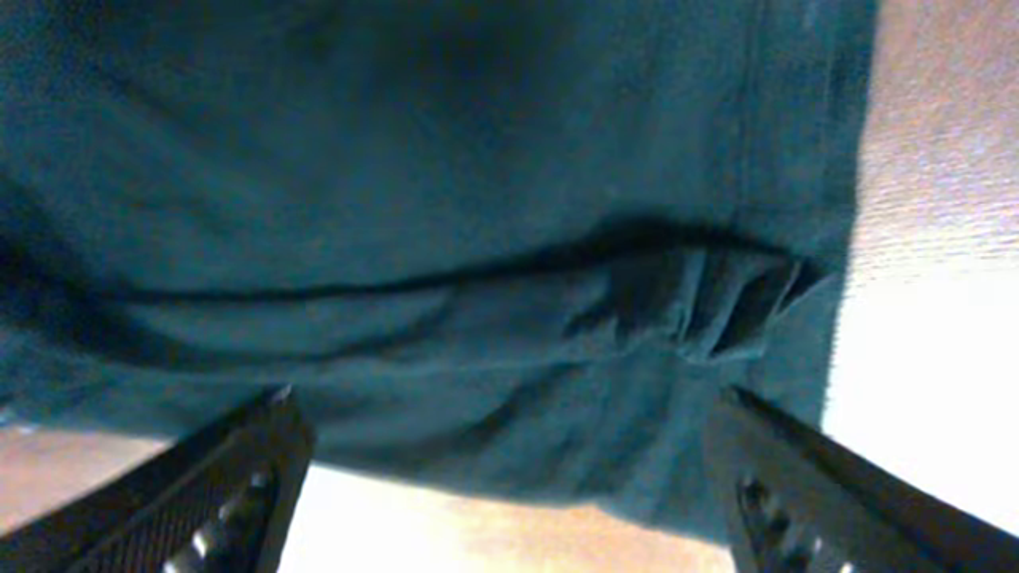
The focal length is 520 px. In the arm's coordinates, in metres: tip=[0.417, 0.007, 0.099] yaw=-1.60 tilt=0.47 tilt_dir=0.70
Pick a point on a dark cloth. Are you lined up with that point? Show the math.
Dark cloth: at (465, 214)
Going straight down, the gripper lands at: (596, 353)
Offset right in the image ≈ -0.051 m
Offset up in the image ≈ 0.053 m
Image right, in the arm's axes = (cos(yaw), sin(yaw)) = (cos(-1.60), sin(-1.60)) = (-0.029, -1.000)
Image up, in the arm's axes = (-sin(yaw), cos(yaw)) = (1.000, -0.029)
Move = offset right * image right + offset up * image up = -0.051 * (-0.029, -1.000) + 0.053 * (1.000, -0.029) = (0.054, 0.049) m
Target = tip + move = (0.417, 0.007) + (0.054, 0.049) = (0.471, 0.056) m
Length of the move = sqrt(0.054^2 + 0.049^2) = 0.073 m
Lined up (within 0.02 m)? 0.073 >= 0.02, so no
